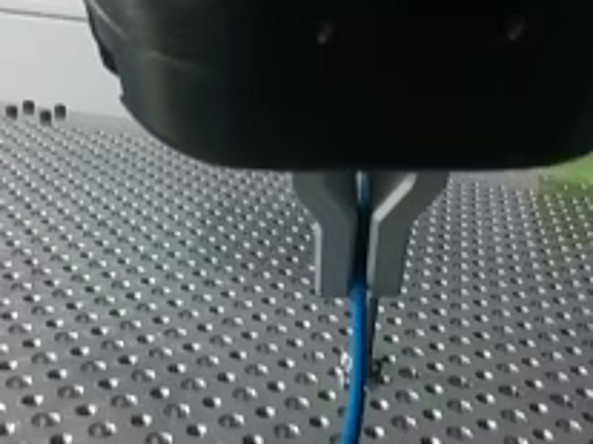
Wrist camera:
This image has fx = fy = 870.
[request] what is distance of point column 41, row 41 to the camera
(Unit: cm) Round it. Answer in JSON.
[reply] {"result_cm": 123}
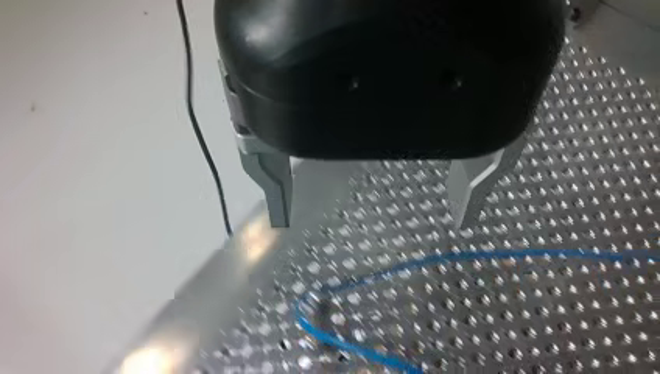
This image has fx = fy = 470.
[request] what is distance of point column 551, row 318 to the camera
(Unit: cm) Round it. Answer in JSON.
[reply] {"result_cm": 36}
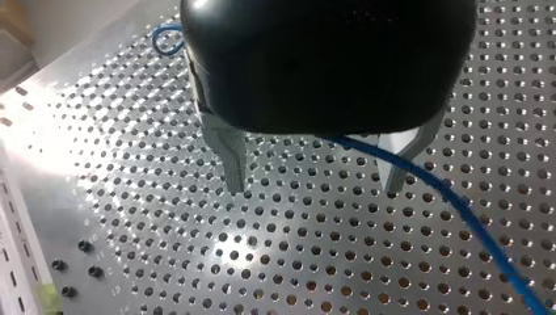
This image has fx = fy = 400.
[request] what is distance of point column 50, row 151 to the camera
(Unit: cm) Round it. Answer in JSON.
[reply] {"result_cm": 44}
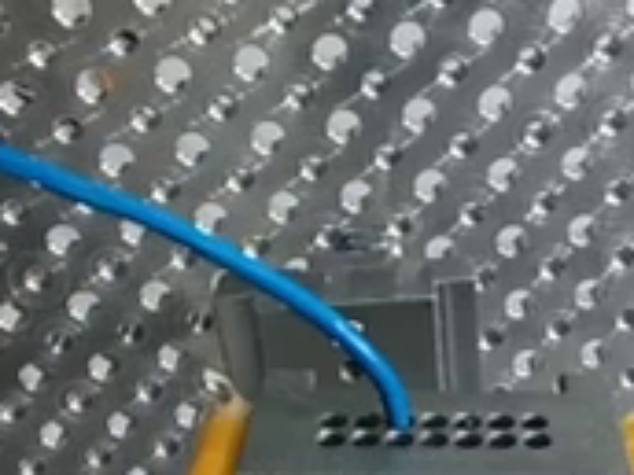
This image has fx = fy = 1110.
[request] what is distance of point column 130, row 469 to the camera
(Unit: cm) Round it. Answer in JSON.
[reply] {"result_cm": 34}
